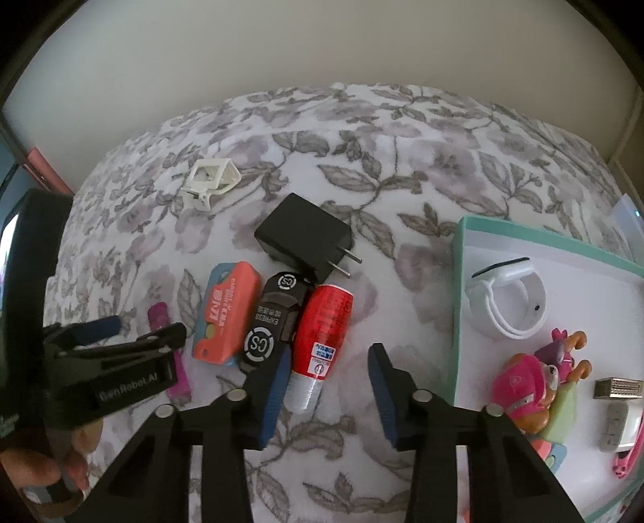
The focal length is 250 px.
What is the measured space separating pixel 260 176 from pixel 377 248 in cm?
13.8

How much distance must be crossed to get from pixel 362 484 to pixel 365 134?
0.903ft

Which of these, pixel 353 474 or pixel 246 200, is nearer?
pixel 353 474

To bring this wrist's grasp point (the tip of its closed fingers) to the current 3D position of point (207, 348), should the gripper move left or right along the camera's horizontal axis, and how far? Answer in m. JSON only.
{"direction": "left", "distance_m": 0.075}

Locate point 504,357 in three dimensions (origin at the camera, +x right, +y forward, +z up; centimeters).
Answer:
(11.1, 12.0, -4.6)

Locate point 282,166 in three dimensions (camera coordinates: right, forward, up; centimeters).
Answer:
(-4.3, 21.8, 11.3)

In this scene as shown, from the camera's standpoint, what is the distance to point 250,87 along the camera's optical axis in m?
0.336

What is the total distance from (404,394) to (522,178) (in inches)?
8.85

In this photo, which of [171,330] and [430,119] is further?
[430,119]

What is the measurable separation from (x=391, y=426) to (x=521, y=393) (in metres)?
0.073

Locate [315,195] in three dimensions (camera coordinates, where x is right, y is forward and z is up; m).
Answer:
(-0.009, 0.195, 0.072)

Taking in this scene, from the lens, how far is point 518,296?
131 millimetres

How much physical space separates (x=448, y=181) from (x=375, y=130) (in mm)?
100

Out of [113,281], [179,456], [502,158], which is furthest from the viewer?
[113,281]

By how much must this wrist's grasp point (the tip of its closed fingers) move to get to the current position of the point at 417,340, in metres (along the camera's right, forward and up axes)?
(0.054, 0.010, 0.002)

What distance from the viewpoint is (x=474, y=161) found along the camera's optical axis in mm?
176

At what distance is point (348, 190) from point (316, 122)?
0.417 ft

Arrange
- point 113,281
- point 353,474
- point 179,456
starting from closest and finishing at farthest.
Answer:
point 179,456 < point 353,474 < point 113,281

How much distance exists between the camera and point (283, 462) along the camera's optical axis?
0.121m

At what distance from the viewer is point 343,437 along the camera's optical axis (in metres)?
0.123

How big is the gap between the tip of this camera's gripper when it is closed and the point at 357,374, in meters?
0.025

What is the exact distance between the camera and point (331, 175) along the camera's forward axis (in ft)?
0.663

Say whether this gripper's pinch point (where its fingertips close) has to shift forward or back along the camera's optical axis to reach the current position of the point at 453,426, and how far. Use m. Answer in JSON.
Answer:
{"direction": "back", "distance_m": 0.070}

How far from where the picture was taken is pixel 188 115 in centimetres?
36.4

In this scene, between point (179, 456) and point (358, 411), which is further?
point (358, 411)

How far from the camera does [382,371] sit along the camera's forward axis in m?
0.096

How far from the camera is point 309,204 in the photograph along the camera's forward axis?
0.158m
